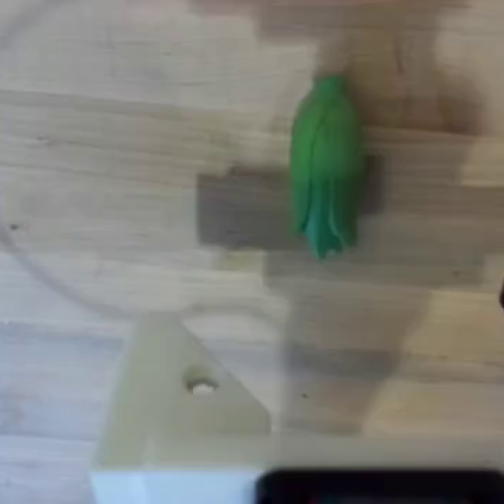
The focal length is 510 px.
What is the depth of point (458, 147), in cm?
27.7
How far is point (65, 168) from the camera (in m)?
0.28
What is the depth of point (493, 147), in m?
0.28
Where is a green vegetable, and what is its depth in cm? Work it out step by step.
Location: (325, 142)
Edges: (326, 77), (326, 255)
Span in pixels = 255 − 77 = 178 px
True span ≈ 8.8 cm
Depth = focal length × true span / span in pixels = 510 × 8.8 / 178 = 25.2 cm
